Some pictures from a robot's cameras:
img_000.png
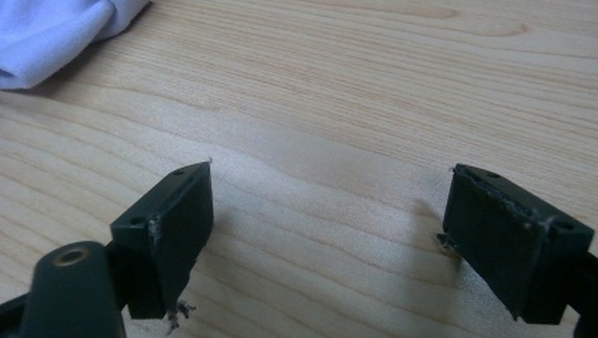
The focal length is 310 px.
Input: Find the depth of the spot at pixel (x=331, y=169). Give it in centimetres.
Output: 11.1 centimetres
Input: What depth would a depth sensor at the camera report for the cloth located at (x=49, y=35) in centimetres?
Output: 12.3 centimetres
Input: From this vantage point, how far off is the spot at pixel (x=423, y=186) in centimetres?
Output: 10.8 centimetres
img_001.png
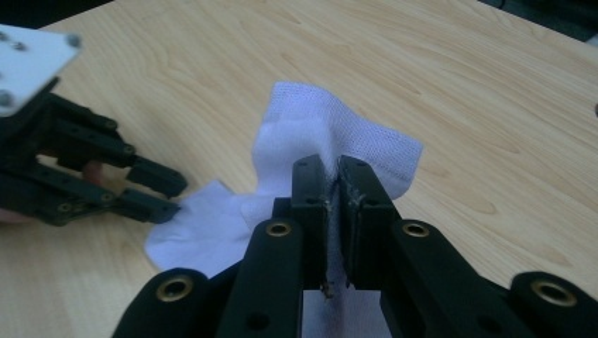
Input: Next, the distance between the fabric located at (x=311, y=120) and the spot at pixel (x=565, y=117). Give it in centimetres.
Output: 29.0 centimetres
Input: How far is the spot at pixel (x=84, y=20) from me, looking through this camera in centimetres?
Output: 41.2 centimetres
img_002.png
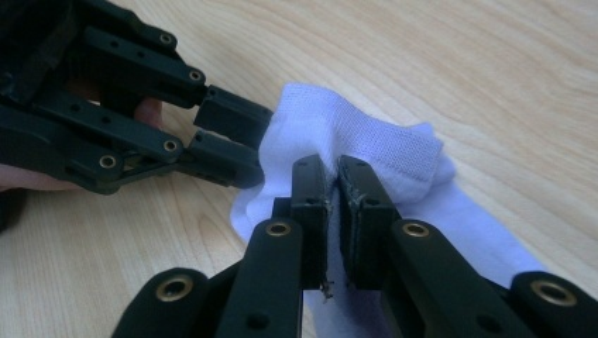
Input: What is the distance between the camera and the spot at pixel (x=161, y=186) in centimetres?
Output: 17.1 centimetres
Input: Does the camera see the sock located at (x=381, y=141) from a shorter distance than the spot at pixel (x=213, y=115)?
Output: yes
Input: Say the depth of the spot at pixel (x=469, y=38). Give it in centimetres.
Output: 17.5 centimetres
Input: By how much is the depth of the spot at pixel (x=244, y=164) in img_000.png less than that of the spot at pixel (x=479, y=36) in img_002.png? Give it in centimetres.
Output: 6.1 centimetres
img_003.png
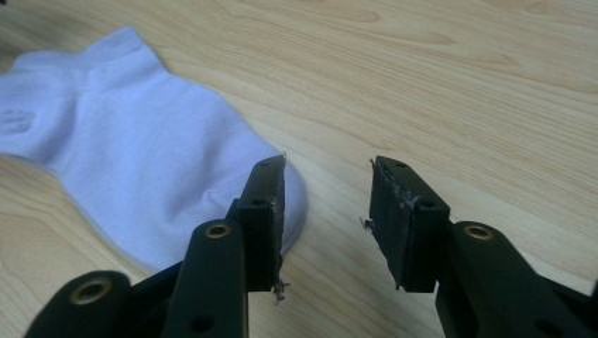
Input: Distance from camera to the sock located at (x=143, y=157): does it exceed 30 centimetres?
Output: no
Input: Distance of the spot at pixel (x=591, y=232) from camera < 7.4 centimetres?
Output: no
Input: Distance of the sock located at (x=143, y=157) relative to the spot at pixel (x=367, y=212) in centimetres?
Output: 11.2 centimetres
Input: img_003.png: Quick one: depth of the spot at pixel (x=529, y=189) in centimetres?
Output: 14.2 centimetres
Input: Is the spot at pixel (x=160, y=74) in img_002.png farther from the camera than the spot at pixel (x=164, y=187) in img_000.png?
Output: yes
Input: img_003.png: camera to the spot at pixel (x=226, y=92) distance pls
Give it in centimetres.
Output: 17.9 centimetres
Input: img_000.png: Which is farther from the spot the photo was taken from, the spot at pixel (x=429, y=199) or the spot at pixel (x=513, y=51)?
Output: the spot at pixel (x=513, y=51)
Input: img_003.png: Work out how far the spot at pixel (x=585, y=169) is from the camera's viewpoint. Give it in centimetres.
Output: 14.5 centimetres
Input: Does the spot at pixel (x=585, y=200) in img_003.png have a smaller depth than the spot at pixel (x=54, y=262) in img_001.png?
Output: yes
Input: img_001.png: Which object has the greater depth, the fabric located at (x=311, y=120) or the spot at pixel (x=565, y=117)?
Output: the spot at pixel (x=565, y=117)
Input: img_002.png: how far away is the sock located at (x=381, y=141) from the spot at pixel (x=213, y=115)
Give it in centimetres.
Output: 8.2 centimetres
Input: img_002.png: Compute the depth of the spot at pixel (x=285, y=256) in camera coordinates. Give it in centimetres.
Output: 6.1 centimetres
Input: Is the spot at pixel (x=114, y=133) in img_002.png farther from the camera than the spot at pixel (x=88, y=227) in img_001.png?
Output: no
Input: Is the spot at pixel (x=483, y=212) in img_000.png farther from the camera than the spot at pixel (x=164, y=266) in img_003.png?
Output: no
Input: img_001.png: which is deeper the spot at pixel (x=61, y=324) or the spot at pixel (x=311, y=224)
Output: the spot at pixel (x=61, y=324)
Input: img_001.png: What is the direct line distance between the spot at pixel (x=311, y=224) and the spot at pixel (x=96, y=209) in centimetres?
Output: 18.0 centimetres
